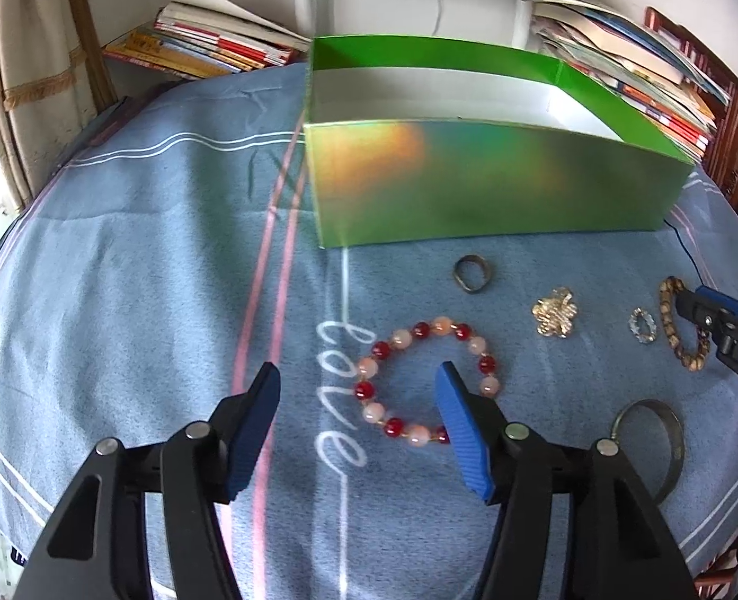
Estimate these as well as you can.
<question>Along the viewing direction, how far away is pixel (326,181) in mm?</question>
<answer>136</answer>
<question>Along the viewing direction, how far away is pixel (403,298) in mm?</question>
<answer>159</answer>
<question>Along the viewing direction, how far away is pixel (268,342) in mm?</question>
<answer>144</answer>
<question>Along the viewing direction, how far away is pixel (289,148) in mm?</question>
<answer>235</answer>
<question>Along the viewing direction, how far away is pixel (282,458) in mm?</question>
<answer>115</answer>
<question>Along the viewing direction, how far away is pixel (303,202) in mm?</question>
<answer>198</answer>
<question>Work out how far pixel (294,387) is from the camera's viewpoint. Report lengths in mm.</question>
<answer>132</answer>
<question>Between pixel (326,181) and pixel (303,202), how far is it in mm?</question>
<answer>66</answer>
